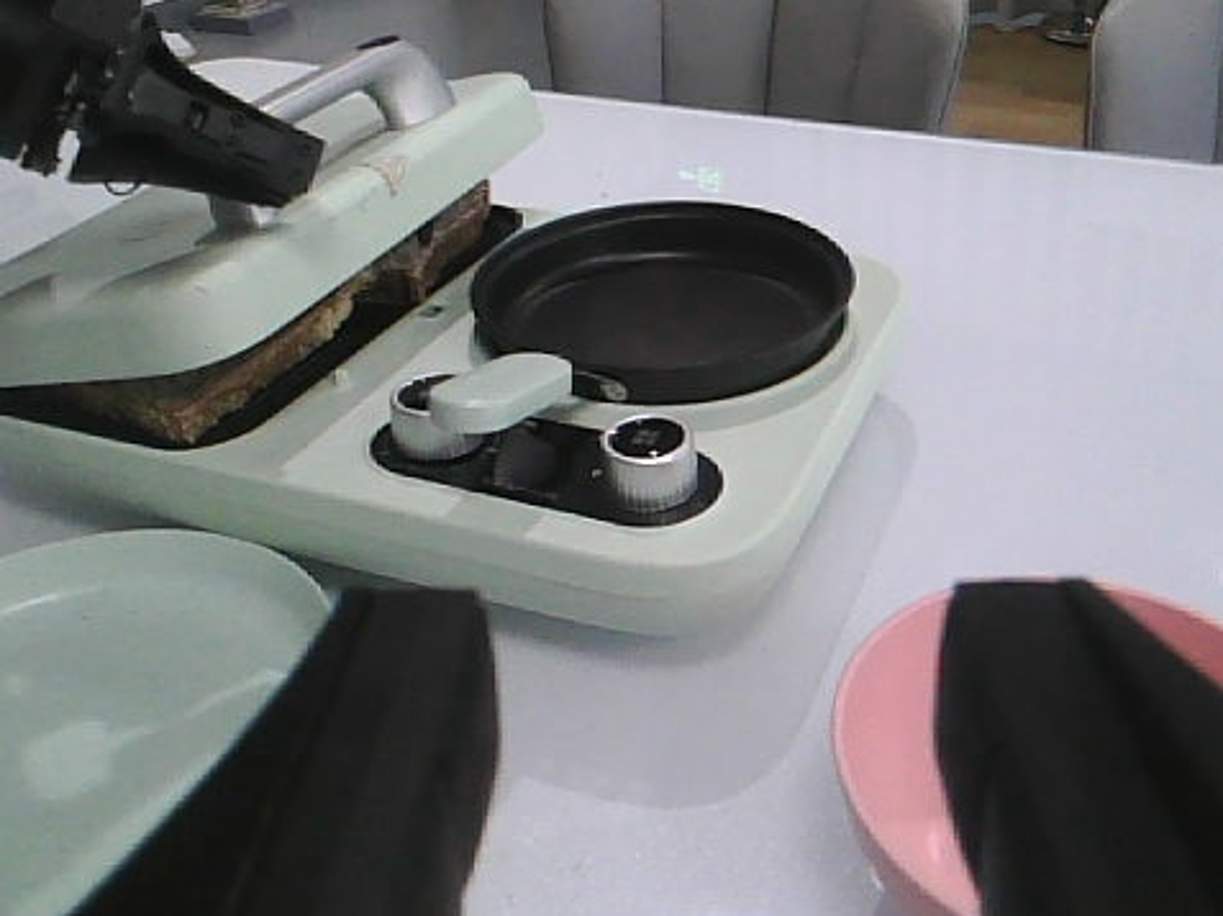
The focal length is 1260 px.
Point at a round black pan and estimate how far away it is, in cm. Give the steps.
Location: (693, 301)
Opposite edges: (473, 302), (844, 302)
Apparent size = 844 - 473 = 371 px
Actual size ≈ 15.6 cm
Depth = focal length × actual size / apparent size = 1260 × 15.6 / 371 = 53.0 cm
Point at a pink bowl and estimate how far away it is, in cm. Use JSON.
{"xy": [888, 686], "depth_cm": 36.2}
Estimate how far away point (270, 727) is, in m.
0.09
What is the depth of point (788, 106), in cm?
143.9
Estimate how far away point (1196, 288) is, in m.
0.69
